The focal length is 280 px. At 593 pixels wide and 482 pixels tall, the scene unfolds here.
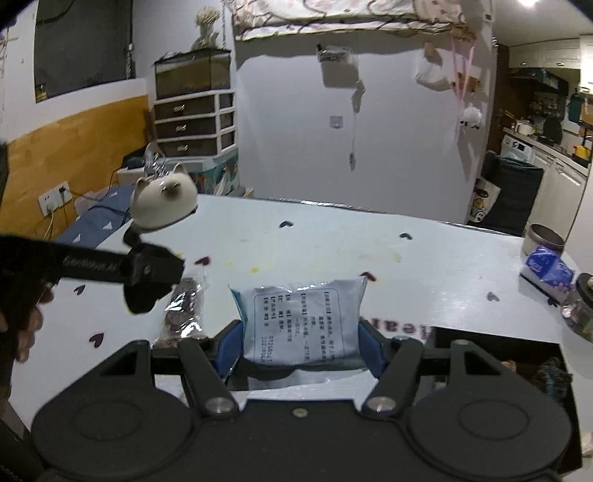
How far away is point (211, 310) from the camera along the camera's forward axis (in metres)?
0.38

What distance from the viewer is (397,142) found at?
1056 mm

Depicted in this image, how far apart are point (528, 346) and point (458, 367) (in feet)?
0.95

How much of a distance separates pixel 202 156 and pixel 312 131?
1.605 ft

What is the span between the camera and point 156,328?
34.8 centimetres

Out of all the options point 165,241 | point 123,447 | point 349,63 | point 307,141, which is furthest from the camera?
point 307,141

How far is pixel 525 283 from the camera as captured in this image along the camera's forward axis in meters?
0.41

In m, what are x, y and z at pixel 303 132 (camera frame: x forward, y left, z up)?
(1.142, -0.010, 0.553)

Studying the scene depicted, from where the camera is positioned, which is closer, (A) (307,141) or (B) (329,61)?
(B) (329,61)

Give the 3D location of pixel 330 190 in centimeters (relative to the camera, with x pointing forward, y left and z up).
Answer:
(125.4, -13.3, 31.1)

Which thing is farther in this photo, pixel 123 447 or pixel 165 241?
pixel 165 241

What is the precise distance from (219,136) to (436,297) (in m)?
1.02

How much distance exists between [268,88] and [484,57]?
0.96 m

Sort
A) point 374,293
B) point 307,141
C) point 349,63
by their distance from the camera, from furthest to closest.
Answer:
1. point 307,141
2. point 349,63
3. point 374,293

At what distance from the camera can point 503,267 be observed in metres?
0.46

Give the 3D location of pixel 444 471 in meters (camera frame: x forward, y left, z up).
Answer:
(0.035, -0.027, -0.041)

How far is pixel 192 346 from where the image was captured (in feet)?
0.30

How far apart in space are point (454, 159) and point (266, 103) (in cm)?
87.0

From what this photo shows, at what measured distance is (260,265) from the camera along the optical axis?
18.56 inches

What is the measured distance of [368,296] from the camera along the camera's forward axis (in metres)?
0.41

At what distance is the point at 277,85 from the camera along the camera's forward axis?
40.75 inches

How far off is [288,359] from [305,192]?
1.21 meters

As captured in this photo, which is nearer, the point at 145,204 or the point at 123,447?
the point at 123,447
